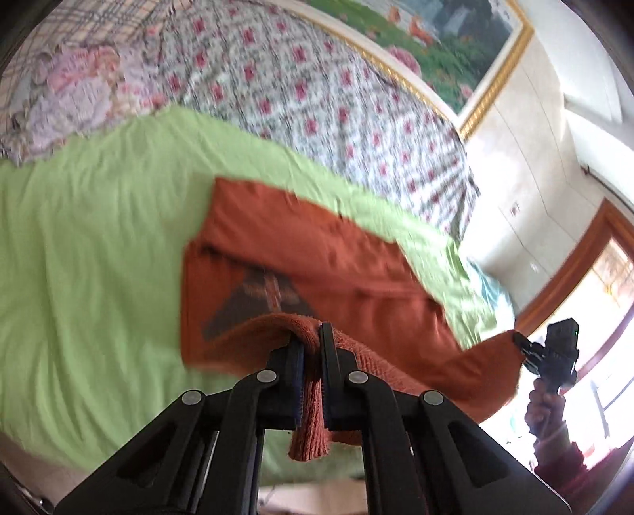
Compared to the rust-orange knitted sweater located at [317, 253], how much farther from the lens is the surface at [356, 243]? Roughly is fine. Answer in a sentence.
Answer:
The camera's distance to the surface at [356, 243] is greater than its distance to the rust-orange knitted sweater located at [317, 253] by 153 mm.
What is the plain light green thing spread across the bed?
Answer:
A bed sheet
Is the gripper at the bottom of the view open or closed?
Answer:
Nearly closed, pinching fabric
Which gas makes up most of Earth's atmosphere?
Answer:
Nitrogen
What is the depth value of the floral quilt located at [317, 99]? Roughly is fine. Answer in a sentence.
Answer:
The z-distance from the camera to the floral quilt located at [317, 99] is 552 mm.
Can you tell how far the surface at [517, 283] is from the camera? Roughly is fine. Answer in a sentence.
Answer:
The camera sees the surface at [517, 283] at a depth of 1427 mm.
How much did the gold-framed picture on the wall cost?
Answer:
The photo can't show what the picture cost.
